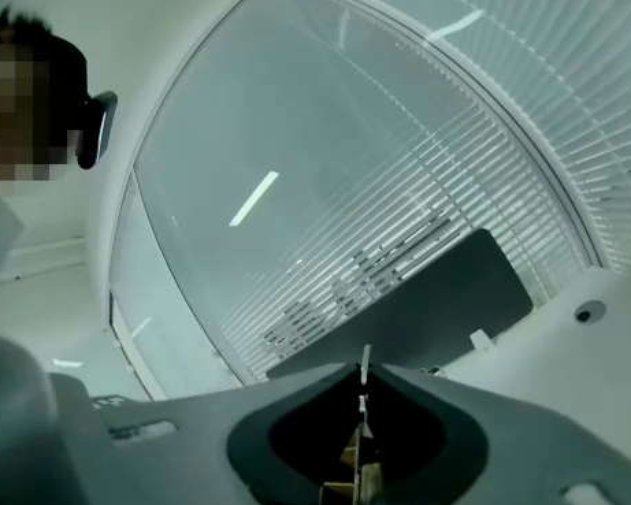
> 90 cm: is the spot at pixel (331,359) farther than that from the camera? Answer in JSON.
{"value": false}
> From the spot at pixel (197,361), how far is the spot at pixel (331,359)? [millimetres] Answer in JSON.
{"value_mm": 773}
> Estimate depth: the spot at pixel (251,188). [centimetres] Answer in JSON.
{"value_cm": 59.6}
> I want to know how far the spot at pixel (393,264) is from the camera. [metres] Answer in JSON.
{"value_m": 0.448}
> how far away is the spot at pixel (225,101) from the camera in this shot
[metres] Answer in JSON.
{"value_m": 0.609}
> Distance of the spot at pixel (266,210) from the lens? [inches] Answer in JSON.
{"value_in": 22.9}
